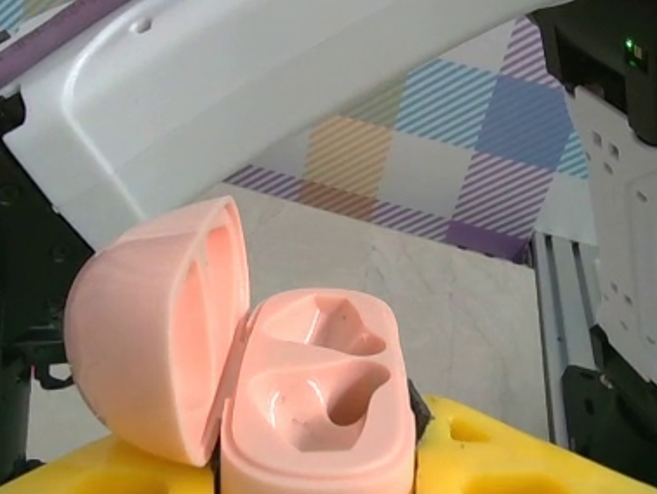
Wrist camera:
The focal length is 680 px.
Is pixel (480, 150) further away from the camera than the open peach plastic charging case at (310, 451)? Yes.
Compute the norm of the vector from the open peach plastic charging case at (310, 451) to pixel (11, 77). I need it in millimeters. ~136 millimeters.
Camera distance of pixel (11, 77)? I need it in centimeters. ~17 centimeters.
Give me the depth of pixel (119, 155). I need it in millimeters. ~172 millimeters.
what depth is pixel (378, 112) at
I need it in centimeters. ~72 centimeters.
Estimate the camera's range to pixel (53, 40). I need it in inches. ~7 inches.
